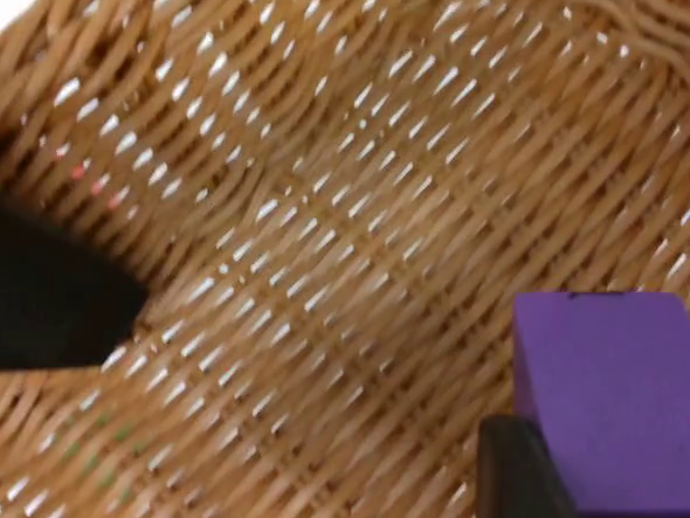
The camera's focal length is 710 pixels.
Measured from the camera, the purple block at x=615, y=401 is 10.9 centimetres away.
Measured from the camera, point x=467, y=453 is 20.2 centimetres away.
Measured from the camera, point x=614, y=484 is 9.8 centimetres away.
Measured from the camera, point x=554, y=430 is 10.5 centimetres away.
Measured from the camera, point x=599, y=454 is 10.1 centimetres away.
Measured from the camera, point x=602, y=388 is 11.1 centimetres away.
